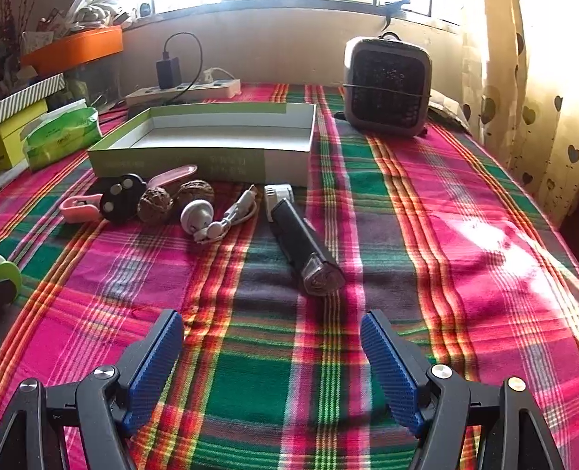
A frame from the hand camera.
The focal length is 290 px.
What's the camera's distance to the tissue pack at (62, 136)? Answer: 12.4 inches
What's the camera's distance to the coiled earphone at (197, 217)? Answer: 7.5 inches
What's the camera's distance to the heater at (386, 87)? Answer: 12.7 inches
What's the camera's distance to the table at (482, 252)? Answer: 7.5 inches
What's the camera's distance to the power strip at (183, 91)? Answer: 19.5 inches
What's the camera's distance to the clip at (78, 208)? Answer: 8.0 inches
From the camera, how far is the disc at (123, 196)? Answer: 8.3 inches
